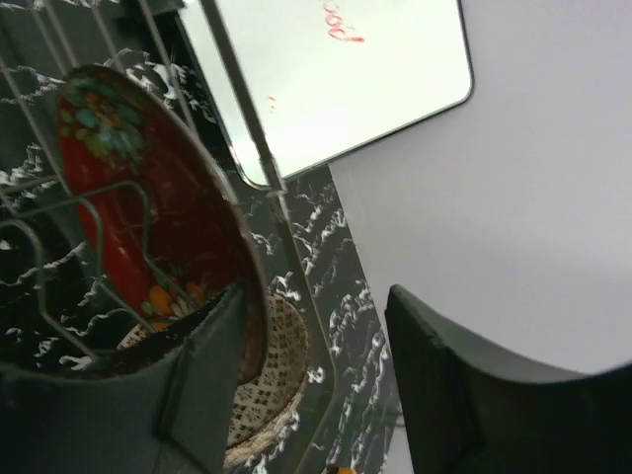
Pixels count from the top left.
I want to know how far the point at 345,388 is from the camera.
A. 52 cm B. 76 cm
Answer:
A
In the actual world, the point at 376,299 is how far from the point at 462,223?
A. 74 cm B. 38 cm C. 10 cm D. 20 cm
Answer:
D
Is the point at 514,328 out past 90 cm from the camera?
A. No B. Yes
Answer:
A
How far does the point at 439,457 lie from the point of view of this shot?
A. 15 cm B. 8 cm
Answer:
B
